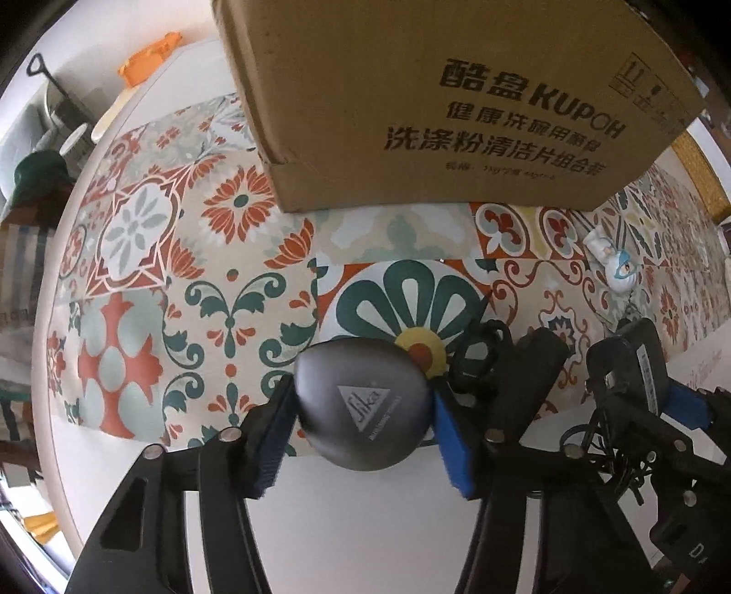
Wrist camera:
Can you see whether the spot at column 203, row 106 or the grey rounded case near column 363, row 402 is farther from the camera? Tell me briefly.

The spot at column 203, row 106.

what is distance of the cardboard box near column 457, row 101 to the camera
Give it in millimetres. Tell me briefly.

78 mm from the camera.

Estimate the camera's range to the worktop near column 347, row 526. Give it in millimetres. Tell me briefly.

Close to 107 mm.

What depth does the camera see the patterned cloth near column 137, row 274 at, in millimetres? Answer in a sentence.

The depth is 136 mm.

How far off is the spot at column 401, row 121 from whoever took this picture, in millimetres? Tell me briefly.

Close to 90 mm.

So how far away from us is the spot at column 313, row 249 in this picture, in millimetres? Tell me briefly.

Looks like 142 mm.

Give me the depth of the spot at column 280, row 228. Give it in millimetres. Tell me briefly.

Around 145 mm.

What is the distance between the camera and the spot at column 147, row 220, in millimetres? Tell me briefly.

Depth: 146 mm.

